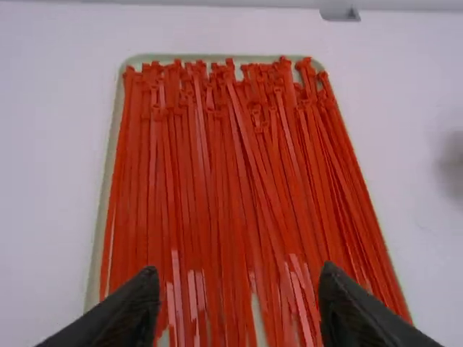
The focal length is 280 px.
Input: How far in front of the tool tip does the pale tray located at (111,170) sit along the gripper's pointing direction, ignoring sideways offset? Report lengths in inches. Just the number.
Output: 7.2
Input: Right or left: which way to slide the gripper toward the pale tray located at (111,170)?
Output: left
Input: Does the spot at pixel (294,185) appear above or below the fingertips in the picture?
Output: above
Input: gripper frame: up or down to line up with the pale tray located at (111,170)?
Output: down
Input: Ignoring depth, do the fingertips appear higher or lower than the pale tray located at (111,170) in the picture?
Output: lower
